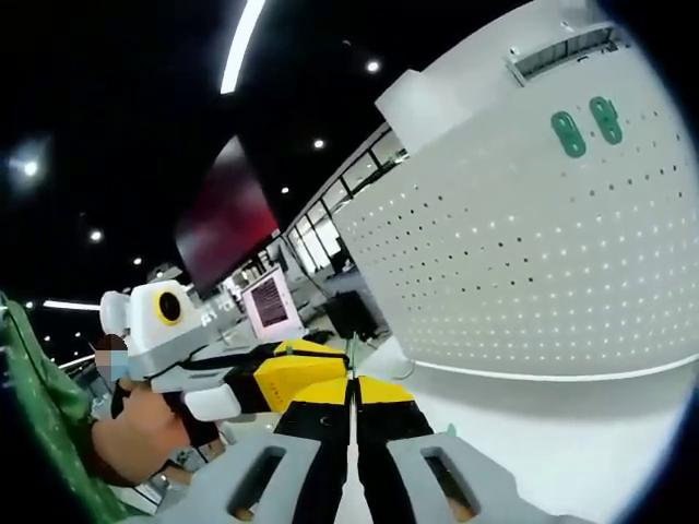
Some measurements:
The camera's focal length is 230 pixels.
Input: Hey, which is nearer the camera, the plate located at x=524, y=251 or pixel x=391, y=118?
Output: the plate located at x=524, y=251
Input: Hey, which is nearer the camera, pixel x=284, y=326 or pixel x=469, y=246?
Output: pixel x=469, y=246
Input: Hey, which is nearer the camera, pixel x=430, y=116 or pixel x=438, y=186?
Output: pixel x=438, y=186
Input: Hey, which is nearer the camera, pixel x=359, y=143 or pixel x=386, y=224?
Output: pixel x=386, y=224
